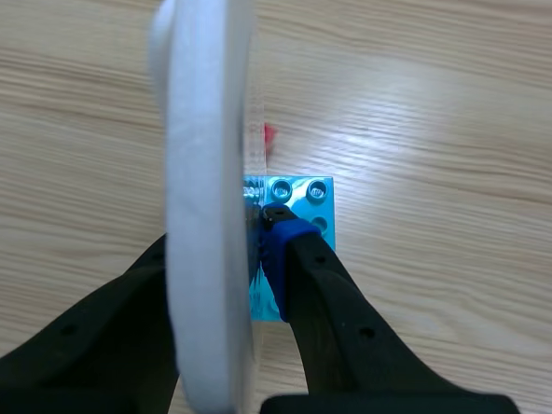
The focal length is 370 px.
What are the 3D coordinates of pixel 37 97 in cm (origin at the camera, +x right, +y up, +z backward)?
(-15.6, 7.2, -23.9)

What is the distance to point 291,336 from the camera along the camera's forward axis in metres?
0.20

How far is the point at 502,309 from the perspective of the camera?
212 millimetres

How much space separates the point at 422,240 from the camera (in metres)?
0.22

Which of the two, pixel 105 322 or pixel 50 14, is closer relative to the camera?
pixel 105 322

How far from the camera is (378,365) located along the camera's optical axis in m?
0.06

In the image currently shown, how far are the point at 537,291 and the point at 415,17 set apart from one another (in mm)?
211

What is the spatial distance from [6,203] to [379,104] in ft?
0.80

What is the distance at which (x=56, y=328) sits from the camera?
66 millimetres

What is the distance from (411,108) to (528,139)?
0.08 metres

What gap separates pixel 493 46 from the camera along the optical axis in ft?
0.88

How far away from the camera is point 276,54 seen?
0.842 ft

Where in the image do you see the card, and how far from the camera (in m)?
(205, 172), 0.057 m

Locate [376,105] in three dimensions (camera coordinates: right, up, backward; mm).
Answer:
(69, 69, -247)

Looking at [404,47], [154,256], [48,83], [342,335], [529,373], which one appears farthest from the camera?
[404,47]

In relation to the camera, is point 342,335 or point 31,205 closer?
point 342,335

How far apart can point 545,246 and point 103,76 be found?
0.31 metres

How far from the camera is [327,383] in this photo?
72 millimetres
